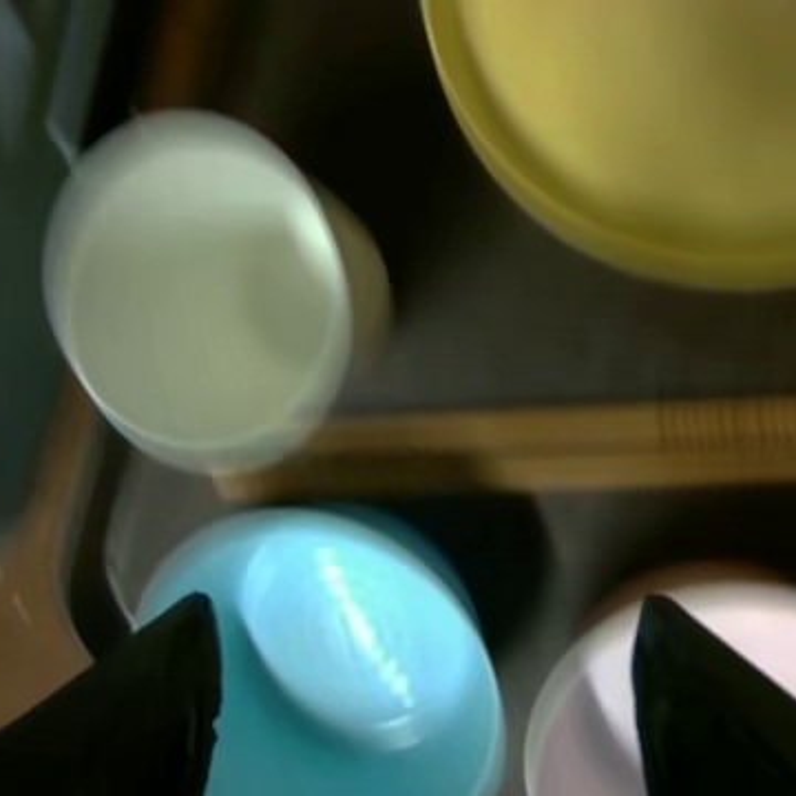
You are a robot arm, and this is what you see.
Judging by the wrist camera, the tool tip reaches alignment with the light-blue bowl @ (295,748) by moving down.
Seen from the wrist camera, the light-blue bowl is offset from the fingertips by five centimetres to the left.
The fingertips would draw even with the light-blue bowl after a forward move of twelve centimetres.
